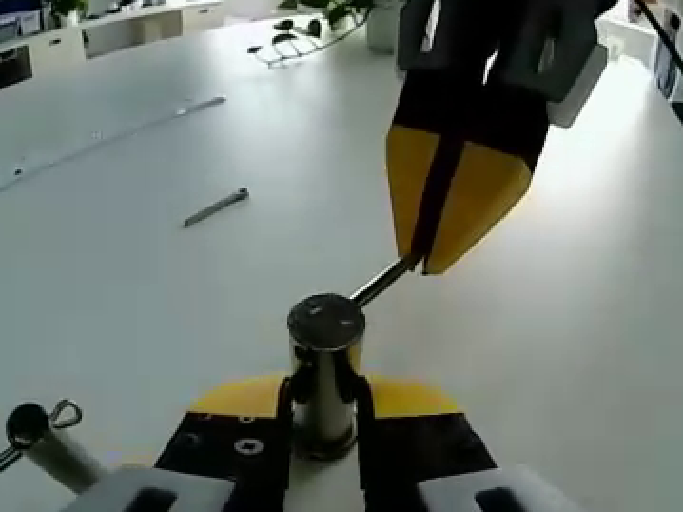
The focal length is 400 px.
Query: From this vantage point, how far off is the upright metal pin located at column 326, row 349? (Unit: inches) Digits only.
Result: 4
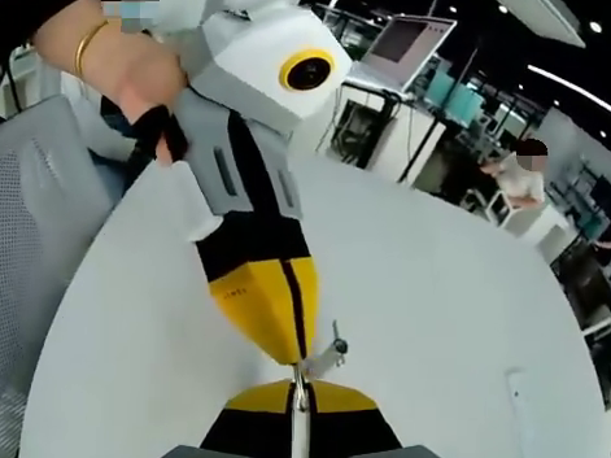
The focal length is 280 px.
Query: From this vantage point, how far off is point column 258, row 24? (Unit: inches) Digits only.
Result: 4
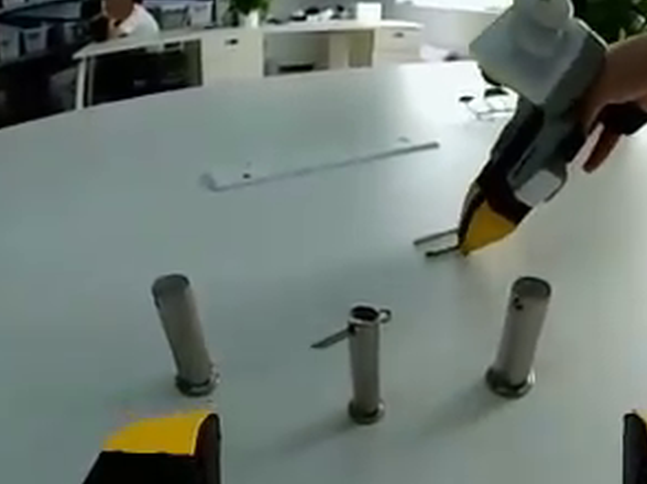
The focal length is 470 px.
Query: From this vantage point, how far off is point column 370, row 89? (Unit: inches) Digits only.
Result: 36
